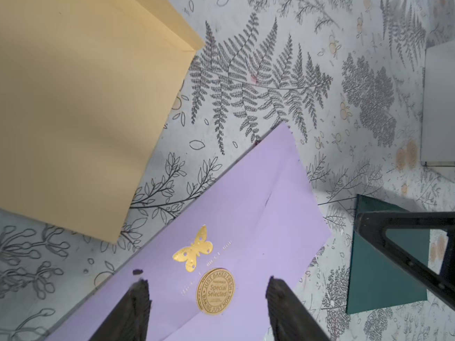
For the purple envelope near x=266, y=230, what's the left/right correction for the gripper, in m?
right by 0.045 metres

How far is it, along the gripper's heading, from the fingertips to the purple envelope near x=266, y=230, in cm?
6.9 centimetres

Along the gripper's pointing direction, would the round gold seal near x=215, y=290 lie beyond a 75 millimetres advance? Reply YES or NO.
NO

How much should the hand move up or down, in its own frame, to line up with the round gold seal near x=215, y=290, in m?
down by 0.048 metres

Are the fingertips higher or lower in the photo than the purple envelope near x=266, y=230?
lower

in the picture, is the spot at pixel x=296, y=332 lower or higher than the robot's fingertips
lower

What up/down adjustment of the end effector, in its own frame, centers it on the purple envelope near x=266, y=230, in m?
down by 0.035 metres

